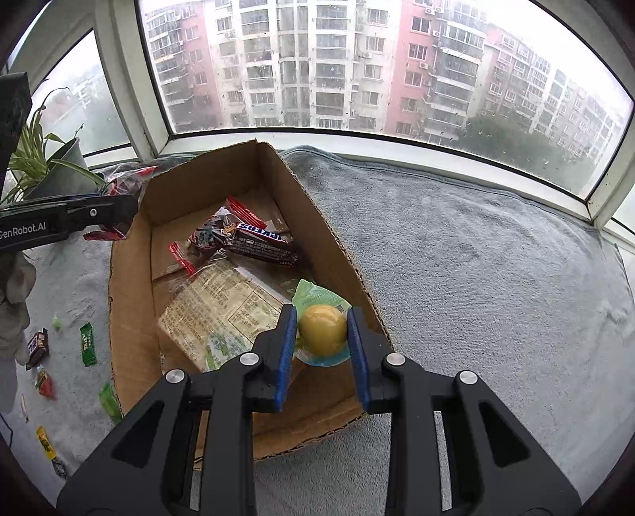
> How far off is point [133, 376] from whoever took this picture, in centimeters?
11.7 centimeters
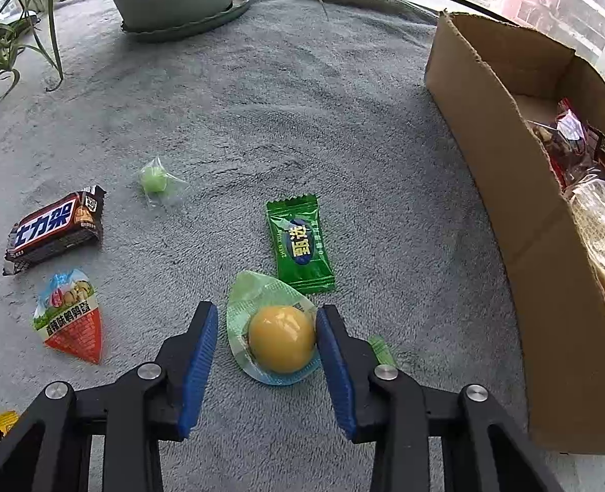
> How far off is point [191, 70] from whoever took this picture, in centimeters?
21.1 centimeters
